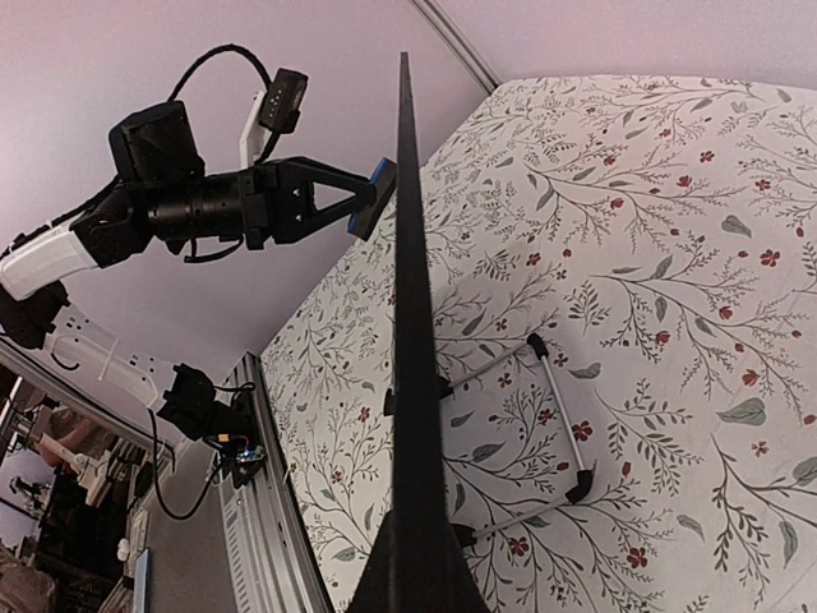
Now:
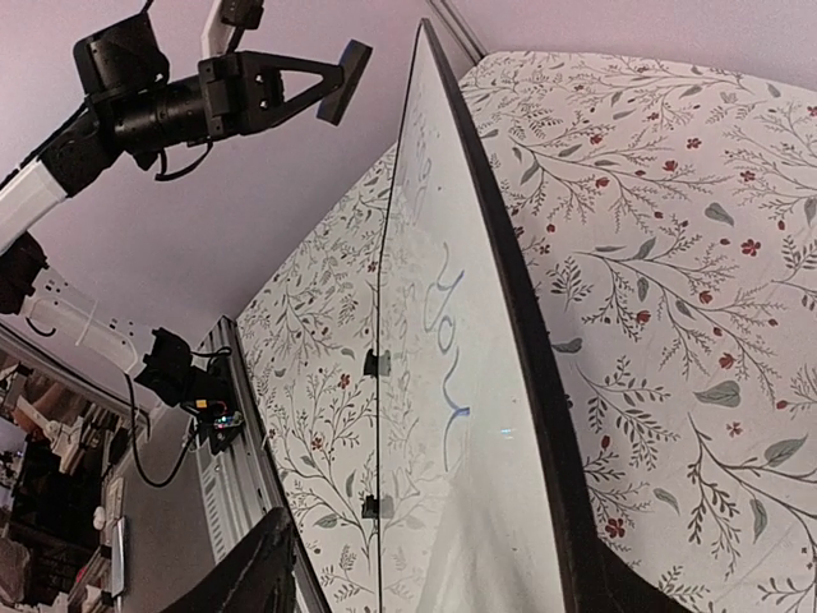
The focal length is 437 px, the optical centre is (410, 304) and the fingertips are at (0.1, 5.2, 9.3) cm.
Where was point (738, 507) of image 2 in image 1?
[766, 531]
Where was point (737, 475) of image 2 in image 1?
[764, 497]
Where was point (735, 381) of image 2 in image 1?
[760, 398]
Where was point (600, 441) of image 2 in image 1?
[621, 467]
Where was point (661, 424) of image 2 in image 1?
[684, 447]
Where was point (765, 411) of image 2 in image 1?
[792, 428]
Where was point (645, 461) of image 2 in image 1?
[667, 487]
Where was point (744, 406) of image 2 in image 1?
[770, 424]
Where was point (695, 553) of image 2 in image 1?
[721, 581]
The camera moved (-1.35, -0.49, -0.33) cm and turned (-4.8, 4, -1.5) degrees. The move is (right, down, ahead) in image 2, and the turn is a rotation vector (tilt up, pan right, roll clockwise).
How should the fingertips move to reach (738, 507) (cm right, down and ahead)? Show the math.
Same point in image 1: (766, 531)
Lens distortion: too large to triangulate
Estimated depth ≈ 19.5 cm
Right of the camera ≈ 20.2 cm
Down from the camera ≈ 12.5 cm
Offset = (right, down, depth) - fingertips = (20.2, 12.5, 19.5) - (0.1, 5.2, 9.3) = (20.1, 7.3, 10.2) cm
Would closing now pinch that exact spot? no
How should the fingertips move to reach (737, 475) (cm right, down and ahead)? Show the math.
Same point in image 1: (764, 497)
Lens distortion: too large to triangulate
Estimated depth ≈ 20.6 cm
Right of the camera ≈ 20.5 cm
Down from the camera ≈ 10.8 cm
Offset = (right, down, depth) - fingertips = (20.5, 10.8, 20.6) - (0.1, 5.2, 9.3) = (20.4, 5.6, 11.3) cm
Would closing now pinch that exact spot? no
